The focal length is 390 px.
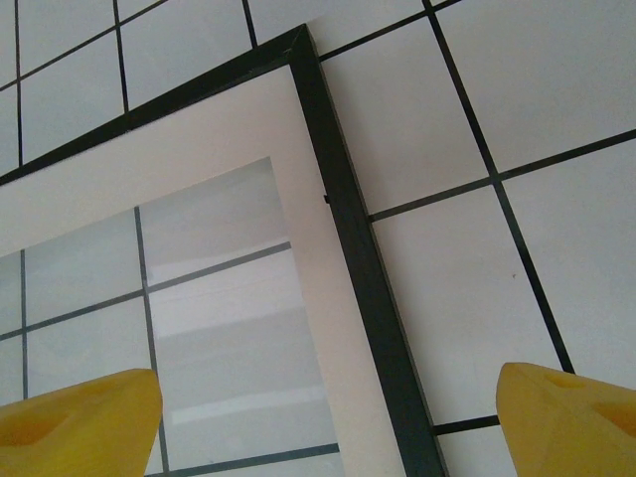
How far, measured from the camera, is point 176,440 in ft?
0.675

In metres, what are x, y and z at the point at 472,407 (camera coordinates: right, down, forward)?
(0.066, 0.070, 0.165)

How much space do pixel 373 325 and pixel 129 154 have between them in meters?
0.193

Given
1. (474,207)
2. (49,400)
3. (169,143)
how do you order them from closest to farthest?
(49,400) < (474,207) < (169,143)

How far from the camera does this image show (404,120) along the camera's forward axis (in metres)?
0.199

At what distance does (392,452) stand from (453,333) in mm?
59

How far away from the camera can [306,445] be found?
184 mm

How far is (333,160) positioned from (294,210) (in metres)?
0.034

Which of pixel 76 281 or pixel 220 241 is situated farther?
pixel 76 281

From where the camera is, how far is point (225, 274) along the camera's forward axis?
21.5 centimetres

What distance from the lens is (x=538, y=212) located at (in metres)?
0.172

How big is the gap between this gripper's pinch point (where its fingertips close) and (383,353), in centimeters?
8.2

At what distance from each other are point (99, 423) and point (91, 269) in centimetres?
20.5

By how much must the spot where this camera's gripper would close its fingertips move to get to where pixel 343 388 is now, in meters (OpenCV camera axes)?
(0.010, 0.034, 0.090)

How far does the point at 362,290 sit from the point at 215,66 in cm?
17.2

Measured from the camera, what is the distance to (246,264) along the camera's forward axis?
212 mm

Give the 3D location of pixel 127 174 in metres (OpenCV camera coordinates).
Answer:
(-0.123, -0.044, 0.252)

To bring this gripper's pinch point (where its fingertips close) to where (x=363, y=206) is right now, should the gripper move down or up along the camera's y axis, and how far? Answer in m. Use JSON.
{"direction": "up", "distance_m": 0.052}

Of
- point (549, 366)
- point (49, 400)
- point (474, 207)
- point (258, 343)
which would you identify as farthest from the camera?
point (258, 343)

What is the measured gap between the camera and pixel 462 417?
165 millimetres

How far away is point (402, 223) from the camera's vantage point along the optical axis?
0.622 ft

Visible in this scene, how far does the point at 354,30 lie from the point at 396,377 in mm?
184

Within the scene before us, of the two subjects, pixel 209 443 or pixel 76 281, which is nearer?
pixel 209 443

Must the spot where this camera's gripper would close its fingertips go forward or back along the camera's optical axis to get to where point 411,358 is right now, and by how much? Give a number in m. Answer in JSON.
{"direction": "forward", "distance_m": 0.080}

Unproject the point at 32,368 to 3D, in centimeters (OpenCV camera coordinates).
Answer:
(-18.1, 8.0, 24.7)

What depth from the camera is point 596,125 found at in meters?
0.171

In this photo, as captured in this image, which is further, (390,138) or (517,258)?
(390,138)
